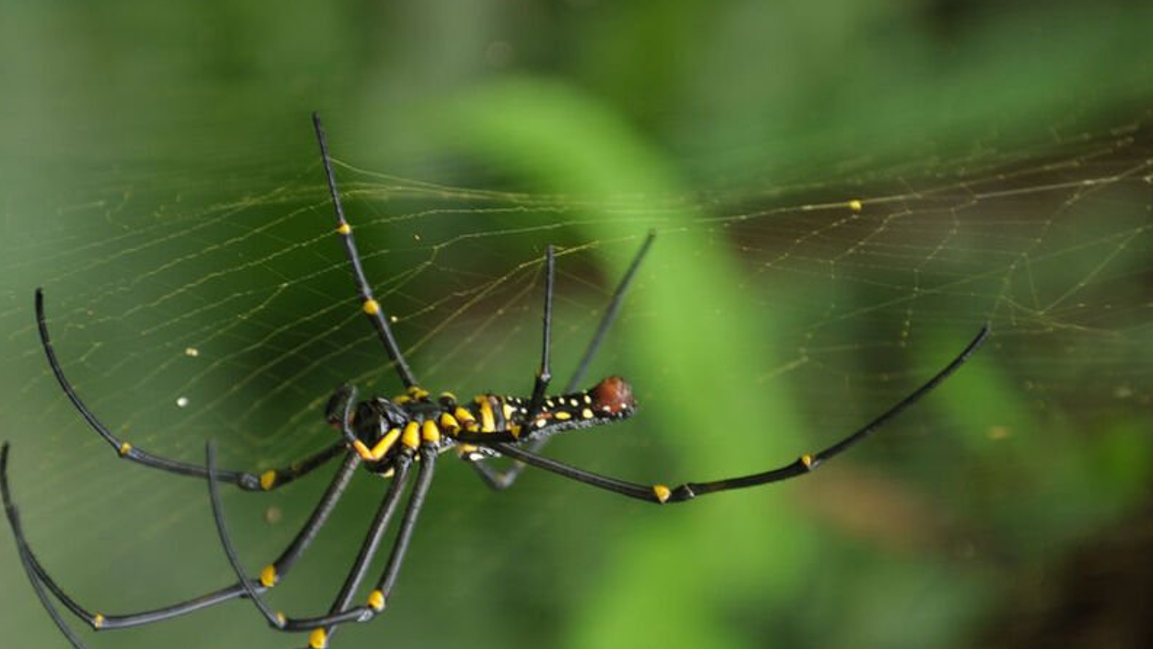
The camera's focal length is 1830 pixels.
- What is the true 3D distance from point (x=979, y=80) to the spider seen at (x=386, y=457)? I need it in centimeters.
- about 11.0cm
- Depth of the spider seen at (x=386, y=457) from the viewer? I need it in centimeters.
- about 23.9cm
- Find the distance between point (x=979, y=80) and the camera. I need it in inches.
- about 11.0in
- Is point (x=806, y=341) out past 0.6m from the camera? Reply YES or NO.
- NO
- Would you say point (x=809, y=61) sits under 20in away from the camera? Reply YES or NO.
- YES
